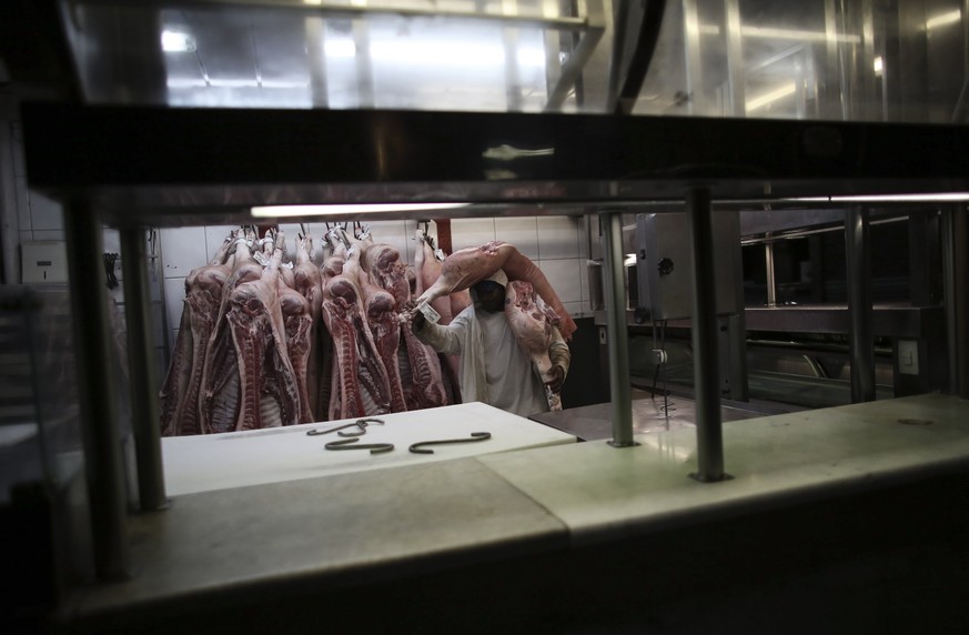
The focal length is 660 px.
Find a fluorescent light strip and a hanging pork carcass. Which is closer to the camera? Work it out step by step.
Fluorescent light strip: pixel (347, 208), depth ≈ 128.4 cm
Hanging pork carcass: pixel (194, 342), depth ≈ 349.8 cm
Comparison: 128.4 < 349.8
Answer: fluorescent light strip
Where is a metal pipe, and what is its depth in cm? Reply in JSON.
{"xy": [98, 392], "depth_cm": 100.9}
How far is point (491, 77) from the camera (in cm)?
128.9
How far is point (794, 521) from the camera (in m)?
1.32
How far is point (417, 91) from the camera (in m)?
1.27
